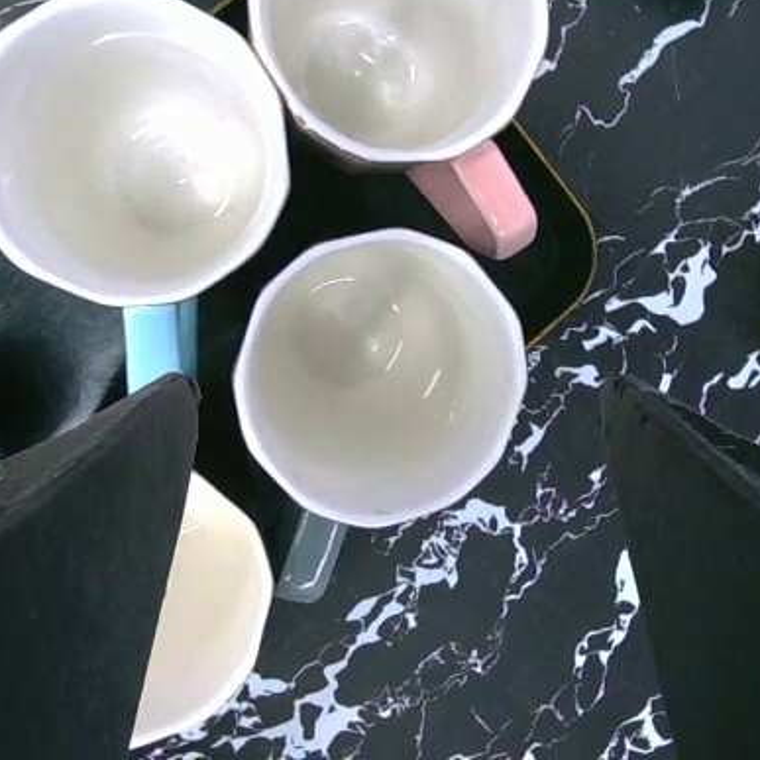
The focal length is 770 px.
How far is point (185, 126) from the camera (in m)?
0.20
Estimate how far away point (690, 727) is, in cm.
10.4
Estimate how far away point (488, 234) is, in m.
0.24
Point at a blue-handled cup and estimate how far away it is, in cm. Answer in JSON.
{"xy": [120, 120], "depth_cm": 20.6}
